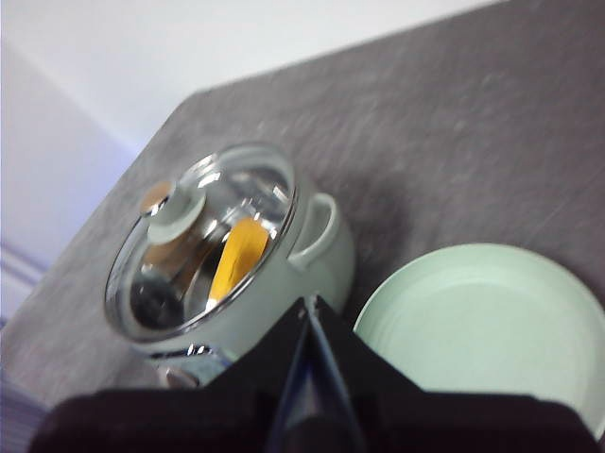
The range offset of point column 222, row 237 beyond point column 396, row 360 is 16.2cm.
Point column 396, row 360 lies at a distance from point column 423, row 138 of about 30.1cm.
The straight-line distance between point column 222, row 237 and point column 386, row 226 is 20.6cm.
